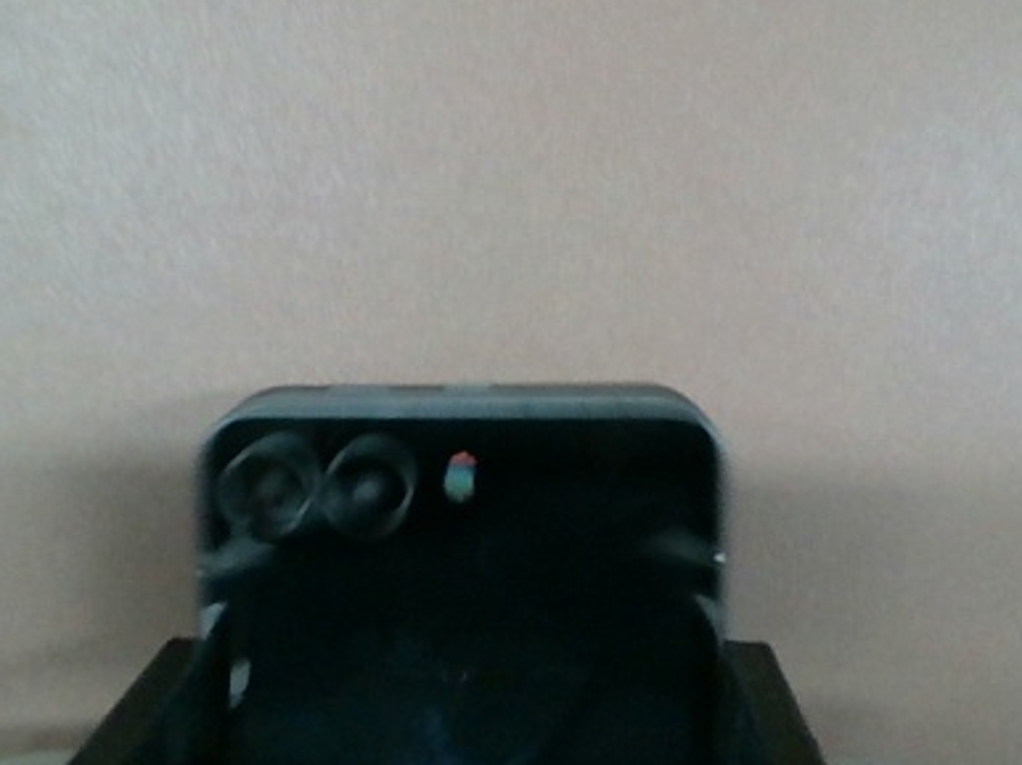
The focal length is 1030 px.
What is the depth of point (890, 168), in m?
0.183
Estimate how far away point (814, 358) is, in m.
0.179
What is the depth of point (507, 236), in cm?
16.7
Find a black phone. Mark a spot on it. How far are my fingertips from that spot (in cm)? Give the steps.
Where the fingertips would meet: at (470, 680), depth ≈ 16.4 cm
Black phone: at (464, 578), depth ≈ 13.0 cm
Forward = object depth - fingertip depth = 13.0 - 16.4 = -3.4 cm
Right of the fingertips ≈ 0.1 cm
Down from the fingertips ≈ -2.6 cm
Total distance = √(forward² + right² + down²) = √((-3.4)² + 0.1² + (-2.6)²) = 4.3 cm
